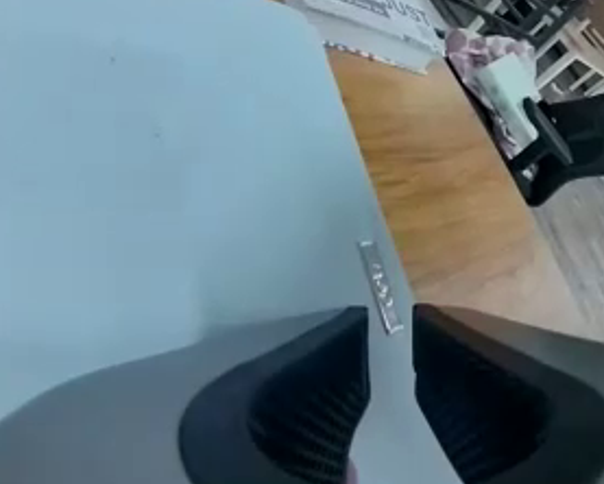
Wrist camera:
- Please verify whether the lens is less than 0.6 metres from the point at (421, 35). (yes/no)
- yes
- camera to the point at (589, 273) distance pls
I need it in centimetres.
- 164.1 centimetres
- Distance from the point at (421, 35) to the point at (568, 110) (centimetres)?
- 110.7 centimetres
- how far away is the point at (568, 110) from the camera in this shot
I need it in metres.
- 0.899 metres
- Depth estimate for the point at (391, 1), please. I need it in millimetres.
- 279 millimetres
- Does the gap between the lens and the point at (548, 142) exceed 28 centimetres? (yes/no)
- yes
